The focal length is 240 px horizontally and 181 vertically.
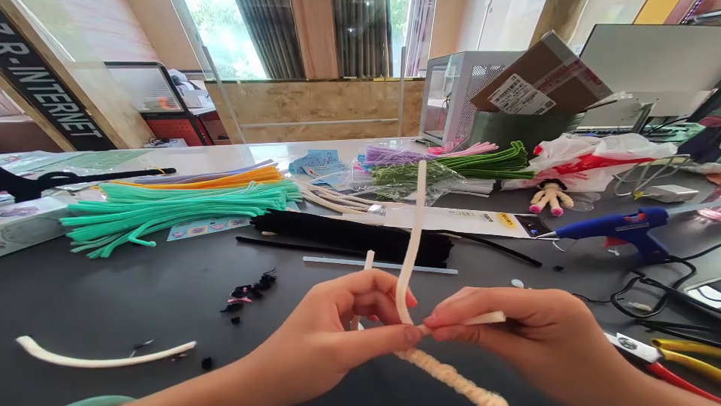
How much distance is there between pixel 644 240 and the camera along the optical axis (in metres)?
0.274

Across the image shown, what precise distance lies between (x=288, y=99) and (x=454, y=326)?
8.677 feet

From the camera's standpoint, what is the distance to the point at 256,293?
264 mm

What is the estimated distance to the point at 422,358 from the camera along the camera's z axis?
123 mm

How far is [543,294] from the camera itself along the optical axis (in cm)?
11.9

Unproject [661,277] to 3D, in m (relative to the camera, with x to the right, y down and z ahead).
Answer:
(0.367, 0.118, 0.257)

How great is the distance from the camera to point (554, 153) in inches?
19.32

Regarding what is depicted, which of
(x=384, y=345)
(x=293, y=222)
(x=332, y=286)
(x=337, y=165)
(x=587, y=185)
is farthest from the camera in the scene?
(x=337, y=165)

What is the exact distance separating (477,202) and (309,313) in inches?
17.29

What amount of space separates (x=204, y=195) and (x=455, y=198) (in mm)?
482

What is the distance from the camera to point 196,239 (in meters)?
0.387

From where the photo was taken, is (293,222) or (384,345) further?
(293,222)

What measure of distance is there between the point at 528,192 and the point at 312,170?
0.539 meters

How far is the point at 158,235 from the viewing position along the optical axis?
0.411 metres

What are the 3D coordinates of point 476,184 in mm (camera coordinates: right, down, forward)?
(235, -48, 481)

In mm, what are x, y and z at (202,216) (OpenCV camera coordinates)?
(-280, 34, 436)

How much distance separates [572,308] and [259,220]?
418 mm

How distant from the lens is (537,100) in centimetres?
56.9

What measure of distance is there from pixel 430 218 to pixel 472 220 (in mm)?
69

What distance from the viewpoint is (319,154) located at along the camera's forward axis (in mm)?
745

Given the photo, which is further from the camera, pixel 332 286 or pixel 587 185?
pixel 587 185

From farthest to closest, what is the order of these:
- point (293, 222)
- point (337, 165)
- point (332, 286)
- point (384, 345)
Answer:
1. point (337, 165)
2. point (293, 222)
3. point (332, 286)
4. point (384, 345)
